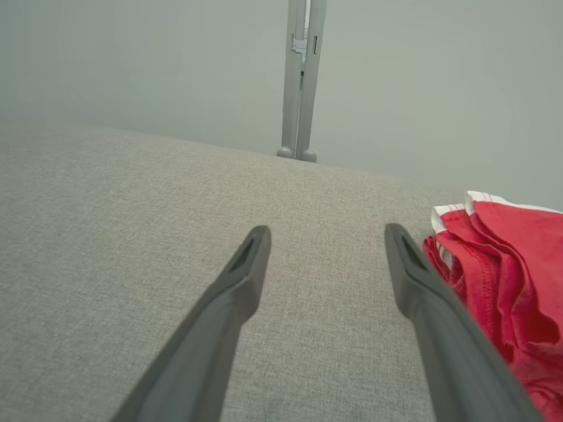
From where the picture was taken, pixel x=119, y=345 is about 7.6 in away.
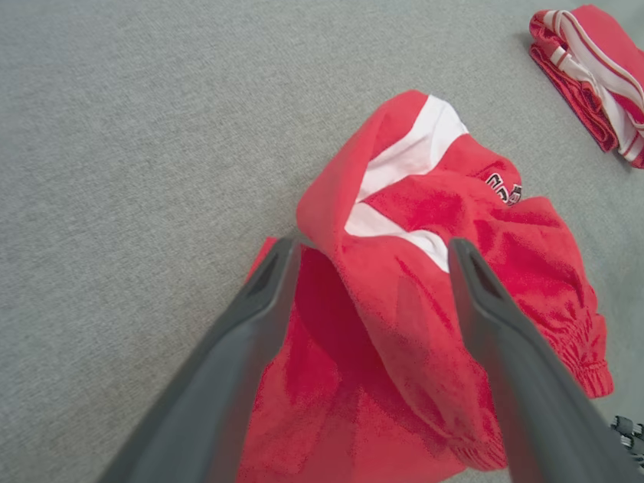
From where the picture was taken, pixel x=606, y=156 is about 13.1 in away.
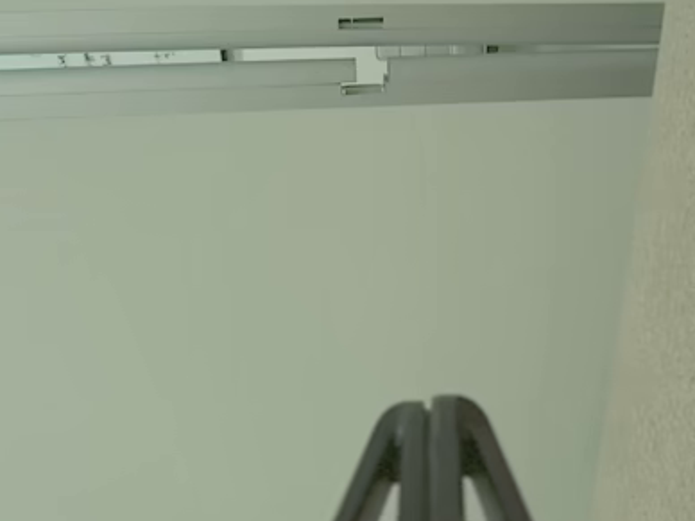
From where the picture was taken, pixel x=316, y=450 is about 32.9 in away.
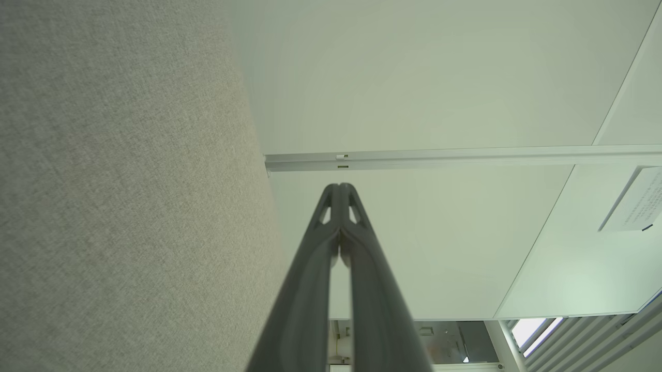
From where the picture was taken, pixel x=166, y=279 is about 7.2 in away.
